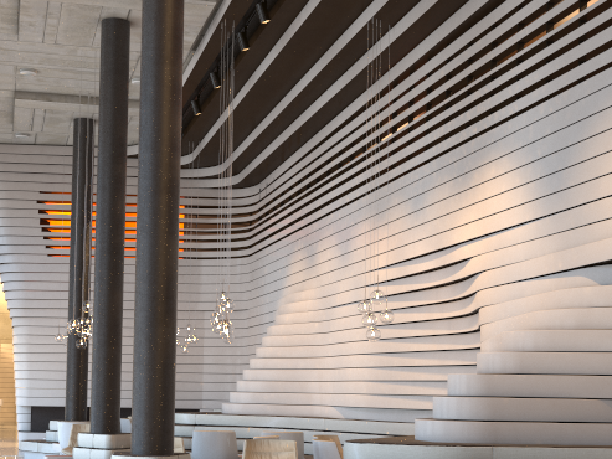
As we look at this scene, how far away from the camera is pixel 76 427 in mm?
15581

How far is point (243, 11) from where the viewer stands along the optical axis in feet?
45.1

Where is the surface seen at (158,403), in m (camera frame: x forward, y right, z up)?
(9.26, -1.27, -1.49)

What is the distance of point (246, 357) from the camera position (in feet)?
69.8

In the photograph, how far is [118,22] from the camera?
14.2 metres

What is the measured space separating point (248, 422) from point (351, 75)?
17.9 feet

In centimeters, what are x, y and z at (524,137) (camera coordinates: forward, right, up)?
(1040, 204, 85)

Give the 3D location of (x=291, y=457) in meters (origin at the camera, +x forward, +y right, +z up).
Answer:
(11.44, -0.16, -2.41)

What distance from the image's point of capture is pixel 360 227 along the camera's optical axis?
14.9m

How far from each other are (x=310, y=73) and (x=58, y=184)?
843 centimetres

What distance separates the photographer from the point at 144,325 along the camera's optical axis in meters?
9.35

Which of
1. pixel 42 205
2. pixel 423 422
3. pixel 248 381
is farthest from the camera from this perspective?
pixel 42 205

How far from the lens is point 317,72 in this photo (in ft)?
49.5

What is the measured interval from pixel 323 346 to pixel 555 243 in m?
7.00

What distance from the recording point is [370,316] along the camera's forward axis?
1223 centimetres

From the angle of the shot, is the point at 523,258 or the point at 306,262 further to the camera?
the point at 306,262

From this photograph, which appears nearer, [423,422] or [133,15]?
[423,422]

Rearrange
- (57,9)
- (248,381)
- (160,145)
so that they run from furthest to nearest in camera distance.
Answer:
1. (248,381)
2. (57,9)
3. (160,145)

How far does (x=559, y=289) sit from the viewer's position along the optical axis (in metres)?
9.50

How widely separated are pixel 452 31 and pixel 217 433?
5700 millimetres

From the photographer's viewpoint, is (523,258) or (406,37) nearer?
(523,258)

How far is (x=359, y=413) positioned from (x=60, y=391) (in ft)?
29.3

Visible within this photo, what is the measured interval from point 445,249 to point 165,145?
3.91 meters
